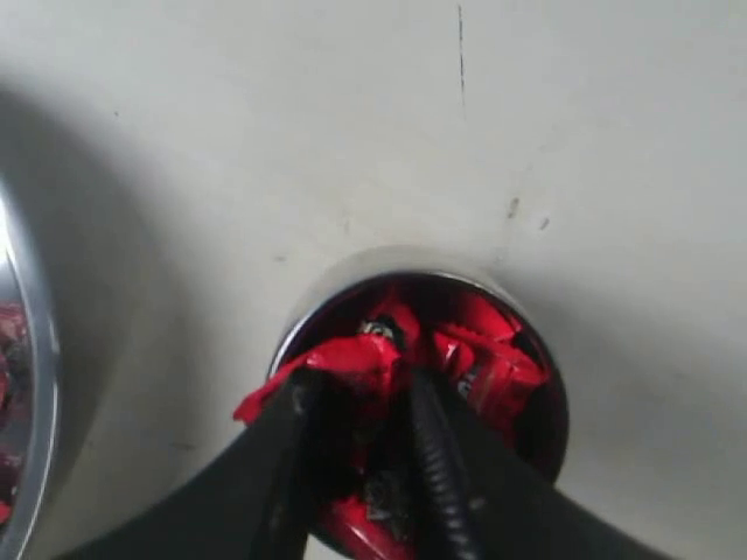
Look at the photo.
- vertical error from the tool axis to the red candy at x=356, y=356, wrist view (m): 0.01 up
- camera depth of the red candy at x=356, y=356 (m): 0.12
